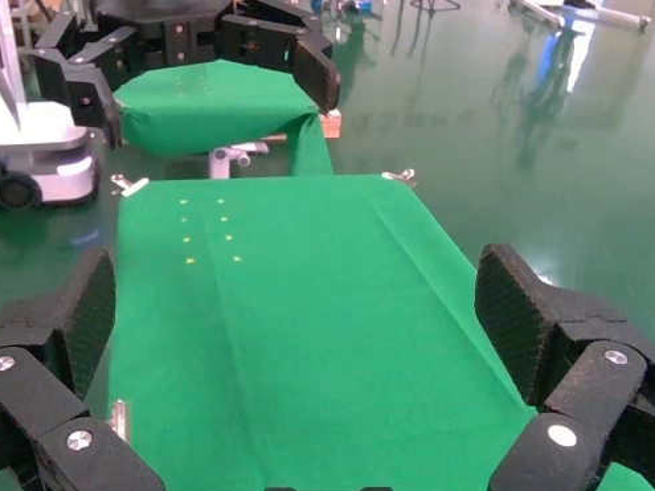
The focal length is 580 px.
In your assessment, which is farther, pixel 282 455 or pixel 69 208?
pixel 69 208

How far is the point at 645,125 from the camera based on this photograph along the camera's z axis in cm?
274.1

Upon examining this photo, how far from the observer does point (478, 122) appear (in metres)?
2.685

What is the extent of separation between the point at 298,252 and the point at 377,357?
24.1cm

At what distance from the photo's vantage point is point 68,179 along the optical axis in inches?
69.16

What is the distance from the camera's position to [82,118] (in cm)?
24.9

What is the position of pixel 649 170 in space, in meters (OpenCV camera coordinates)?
(1.243, -0.297, 2.390)

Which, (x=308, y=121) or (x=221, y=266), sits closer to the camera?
(x=221, y=266)

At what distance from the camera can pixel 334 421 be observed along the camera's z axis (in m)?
0.657

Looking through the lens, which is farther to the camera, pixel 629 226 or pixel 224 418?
pixel 629 226

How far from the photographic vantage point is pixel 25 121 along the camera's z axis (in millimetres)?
1726

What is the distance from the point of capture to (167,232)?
0.932 m

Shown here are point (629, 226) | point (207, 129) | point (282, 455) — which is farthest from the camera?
point (629, 226)

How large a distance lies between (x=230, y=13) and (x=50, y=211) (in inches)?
64.27

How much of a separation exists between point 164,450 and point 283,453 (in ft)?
0.416

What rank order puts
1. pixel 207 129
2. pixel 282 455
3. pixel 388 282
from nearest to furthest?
pixel 282 455 < pixel 388 282 < pixel 207 129

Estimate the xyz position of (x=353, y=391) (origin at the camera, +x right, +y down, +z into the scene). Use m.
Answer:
(0.029, 0.172, 0.695)

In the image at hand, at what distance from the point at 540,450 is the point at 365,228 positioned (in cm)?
89.9

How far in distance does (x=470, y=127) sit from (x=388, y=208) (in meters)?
1.738

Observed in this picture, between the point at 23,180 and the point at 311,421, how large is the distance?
1445mm

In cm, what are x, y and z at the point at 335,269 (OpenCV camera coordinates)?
(0.9, 3.6, 88.3)

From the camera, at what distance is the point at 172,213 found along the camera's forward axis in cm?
97.8

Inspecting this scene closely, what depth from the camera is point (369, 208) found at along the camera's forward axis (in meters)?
1.030
